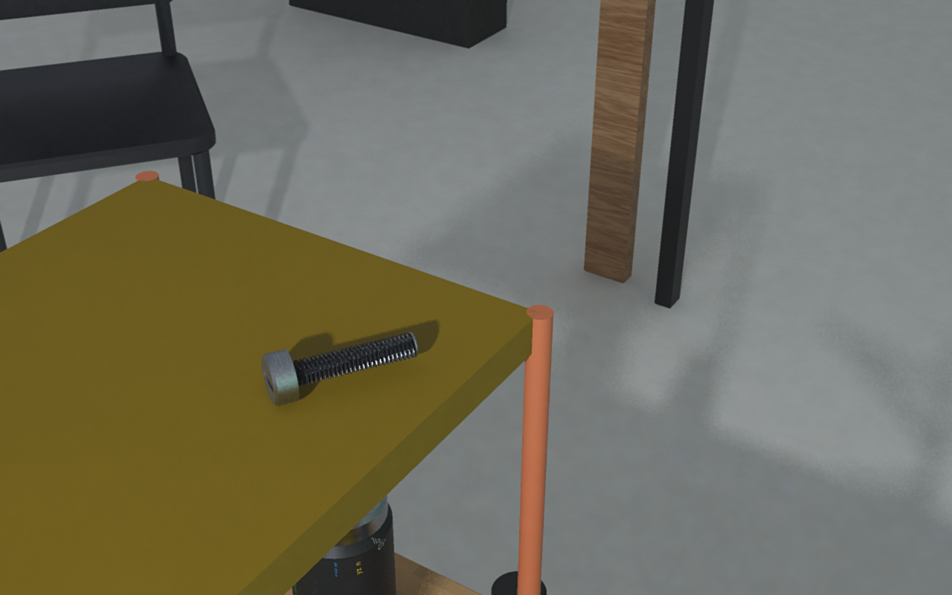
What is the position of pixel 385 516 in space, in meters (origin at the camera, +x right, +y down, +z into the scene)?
(-0.052, 0.126, 0.675)

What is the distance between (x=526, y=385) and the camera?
0.483 m

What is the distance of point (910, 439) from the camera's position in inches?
78.92

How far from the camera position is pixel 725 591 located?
171.6cm

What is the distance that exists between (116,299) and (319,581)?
26.0 cm

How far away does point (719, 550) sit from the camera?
178.6cm

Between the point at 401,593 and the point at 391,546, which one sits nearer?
the point at 391,546

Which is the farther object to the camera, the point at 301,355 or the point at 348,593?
the point at 348,593

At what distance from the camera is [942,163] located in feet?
9.462

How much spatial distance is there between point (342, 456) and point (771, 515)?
1.568 meters

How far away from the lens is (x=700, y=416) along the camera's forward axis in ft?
6.748

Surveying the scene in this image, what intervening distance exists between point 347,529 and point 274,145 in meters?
2.655

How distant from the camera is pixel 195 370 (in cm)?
43.4

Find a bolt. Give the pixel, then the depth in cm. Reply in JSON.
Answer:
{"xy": [330, 364], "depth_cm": 41.7}

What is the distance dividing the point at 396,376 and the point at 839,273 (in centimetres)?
217.4

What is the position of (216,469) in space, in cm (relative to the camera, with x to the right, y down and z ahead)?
(-8.6, 5.7, 38.8)

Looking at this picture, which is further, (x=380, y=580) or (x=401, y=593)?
(x=401, y=593)

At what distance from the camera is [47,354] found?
0.442m
